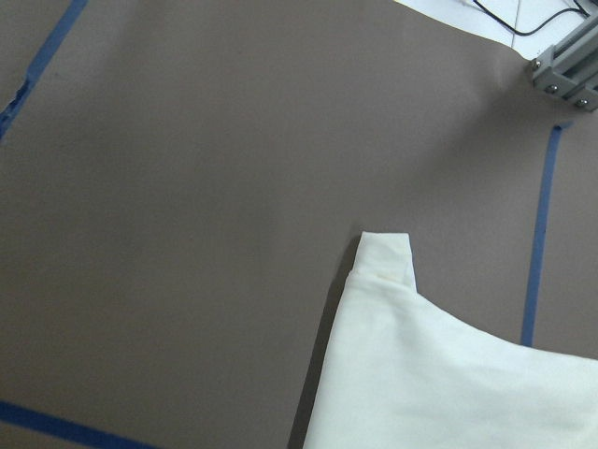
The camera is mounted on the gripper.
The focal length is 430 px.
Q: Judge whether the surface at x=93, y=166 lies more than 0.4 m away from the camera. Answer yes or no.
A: no
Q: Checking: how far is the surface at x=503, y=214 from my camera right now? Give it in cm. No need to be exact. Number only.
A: 35
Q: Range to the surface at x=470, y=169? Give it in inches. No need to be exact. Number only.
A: 14
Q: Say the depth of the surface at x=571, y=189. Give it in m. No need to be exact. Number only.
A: 0.37
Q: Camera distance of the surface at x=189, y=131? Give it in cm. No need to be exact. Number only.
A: 31
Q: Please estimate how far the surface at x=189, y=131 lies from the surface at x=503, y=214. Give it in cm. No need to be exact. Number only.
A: 25
